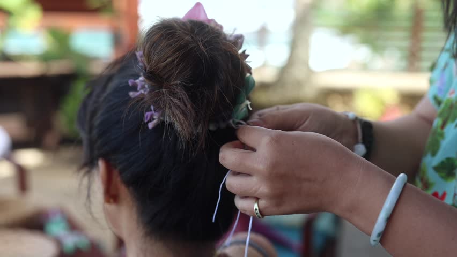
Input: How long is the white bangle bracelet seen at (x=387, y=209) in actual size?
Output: roughly 2.6 inches
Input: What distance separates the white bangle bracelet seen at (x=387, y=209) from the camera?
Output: roughly 21.8 inches
